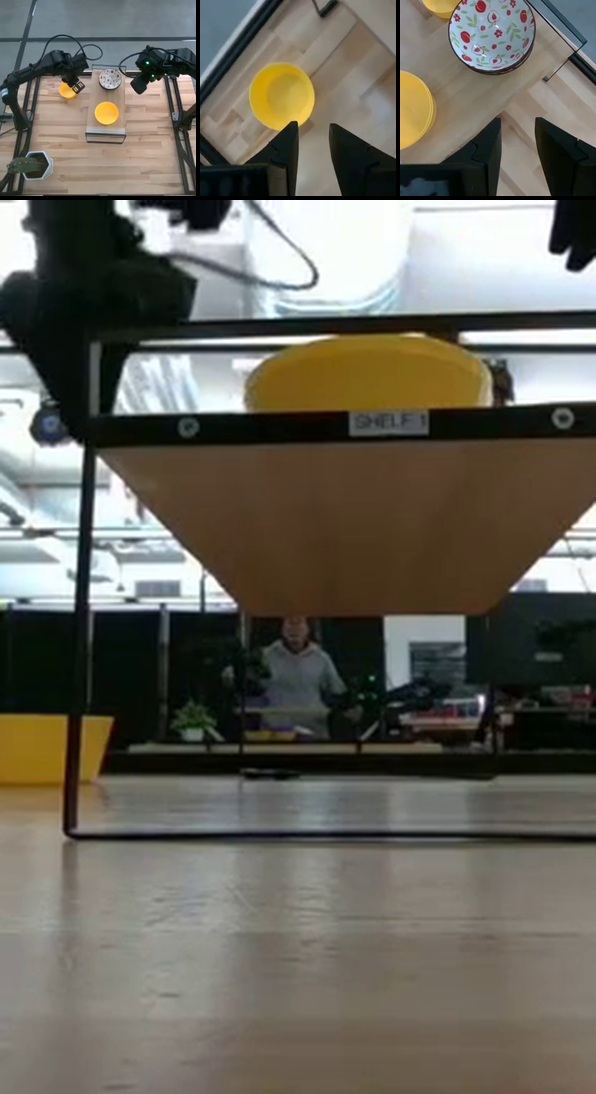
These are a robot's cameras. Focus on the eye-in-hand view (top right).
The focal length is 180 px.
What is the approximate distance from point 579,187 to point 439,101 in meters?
0.29

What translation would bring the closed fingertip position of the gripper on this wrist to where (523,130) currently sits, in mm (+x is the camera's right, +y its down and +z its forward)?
(49, 62, 330)

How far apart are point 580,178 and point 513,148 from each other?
1.265ft

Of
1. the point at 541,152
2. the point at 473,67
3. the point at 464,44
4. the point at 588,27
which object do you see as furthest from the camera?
the point at 588,27

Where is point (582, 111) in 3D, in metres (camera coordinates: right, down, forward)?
(0.213, 0.035, 0.437)

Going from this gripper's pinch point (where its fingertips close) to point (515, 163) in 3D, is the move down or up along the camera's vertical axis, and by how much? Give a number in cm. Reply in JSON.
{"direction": "down", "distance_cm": 14.0}

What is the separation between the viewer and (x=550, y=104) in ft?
1.46

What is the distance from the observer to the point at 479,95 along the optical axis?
31.2 cm

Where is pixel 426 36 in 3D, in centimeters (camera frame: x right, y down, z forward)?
(-19.6, -17.1, 49.6)

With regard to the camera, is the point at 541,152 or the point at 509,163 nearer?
the point at 541,152

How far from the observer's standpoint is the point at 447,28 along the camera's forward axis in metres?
0.34

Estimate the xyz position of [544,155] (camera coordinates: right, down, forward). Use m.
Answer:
(0.025, 0.031, 0.096)

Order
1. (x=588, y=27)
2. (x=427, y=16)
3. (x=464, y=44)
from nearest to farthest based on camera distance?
1. (x=464, y=44)
2. (x=427, y=16)
3. (x=588, y=27)

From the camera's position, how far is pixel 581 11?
4.807 feet

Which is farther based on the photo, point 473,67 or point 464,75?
point 464,75

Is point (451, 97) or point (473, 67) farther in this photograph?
point (451, 97)

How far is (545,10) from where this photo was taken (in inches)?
12.00

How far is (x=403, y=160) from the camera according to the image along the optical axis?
30.1cm

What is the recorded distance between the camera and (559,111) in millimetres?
440

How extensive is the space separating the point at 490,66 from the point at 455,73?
88 mm

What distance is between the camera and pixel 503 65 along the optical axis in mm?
250

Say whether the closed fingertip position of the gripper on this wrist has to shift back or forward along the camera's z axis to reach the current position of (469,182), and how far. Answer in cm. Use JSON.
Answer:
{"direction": "back", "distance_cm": 6.9}

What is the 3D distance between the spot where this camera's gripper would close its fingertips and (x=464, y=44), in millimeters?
196

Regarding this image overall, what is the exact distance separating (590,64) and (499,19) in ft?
0.96

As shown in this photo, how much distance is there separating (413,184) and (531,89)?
43.2 centimetres

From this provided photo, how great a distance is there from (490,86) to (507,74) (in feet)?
0.12

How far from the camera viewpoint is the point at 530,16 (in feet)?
0.78
